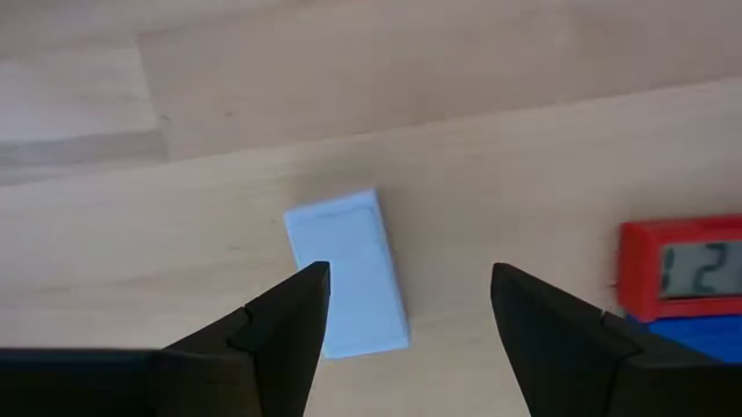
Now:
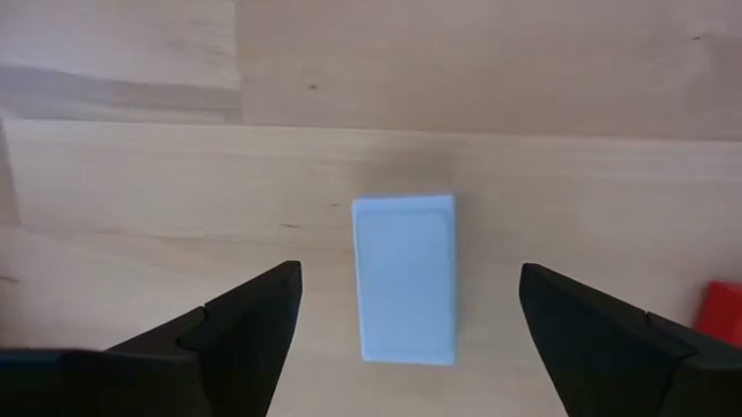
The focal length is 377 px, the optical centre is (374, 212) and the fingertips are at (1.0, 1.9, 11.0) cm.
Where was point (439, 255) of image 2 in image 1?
[373, 248]
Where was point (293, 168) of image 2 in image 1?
[226, 194]
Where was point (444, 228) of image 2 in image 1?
[372, 222]
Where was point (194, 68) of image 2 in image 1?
[113, 117]
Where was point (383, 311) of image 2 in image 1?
[333, 310]
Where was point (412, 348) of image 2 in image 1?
[367, 339]
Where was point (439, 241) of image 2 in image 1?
[370, 235]
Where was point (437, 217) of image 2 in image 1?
[364, 213]
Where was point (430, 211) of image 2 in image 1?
[356, 209]
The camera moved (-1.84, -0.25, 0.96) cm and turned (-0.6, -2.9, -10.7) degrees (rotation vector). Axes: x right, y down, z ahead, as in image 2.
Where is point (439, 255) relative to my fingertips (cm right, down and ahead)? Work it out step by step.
In image 1: (373, 248)
Lens distortion: small
Without the rotation = (373, 248) rotated by (0.6, 2.9, 10.7) degrees = (386, 245)
Disparity in x = 386 - 439 = -53 px
Pixels from centre = 386 - 374 = 12 px
Depth = (focal length · move right - pixels from centre · move ahead) / disparity = (377 · (-1.84) - 12 · 0.96) / (-53) = (-693.68 - 11.52) / (-53) = -705.2 / (-53) = 13.3 cm
Right of the camera = (x - centre x) · depth / focal length = (439 - 374) · 13.3 / 377 = 2.3 cm
Down from the camera = (y - centre y) · depth / focal length = (255 - 212) · 13.3 / 377 = 1.5 cm
From the fingertips = (right, down, depth) - fingertips = (2.3, 1.5, 13.3) - (1.0, 1.9, 11.0) = (1.3, -0.4, 2.3) cm
If I closed now, would that point be between the fingertips? no
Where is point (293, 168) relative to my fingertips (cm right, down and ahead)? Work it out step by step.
In image 1: (226, 194)
Lens distortion: small
Without the rotation = (226, 194) rotated by (0.6, 2.9, 10.7) degrees = (254, 165)
Disparity in x = 254 - 293 = -39 px
Pixels from centre = 254 - 374 = -120 px
Depth = (focal length · move right - pixels from centre · move ahead) / disparity = (377 · (-1.84) - (-120) · 0.96) / (-39) = (-693.68 - (-115.2)) / (-39) = -578.48 / (-39) = 14.8 cm
Right of the camera = (x - centre x) · depth / focal length = (293 - 374) · 14.8 / 377 = -3.2 cm
Down from the camera = (y - centre y) · depth / focal length = (168 - 212) · 14.8 / 377 = -1.7 cm
From the fingertips = (right, down, depth) - fingertips = (-3.2, -1.7, 14.8) - (1.0, 1.9, 11.0) = (-4.2, -3.6, 3.8) cm
If I closed now, would that point be between the fingertips? no
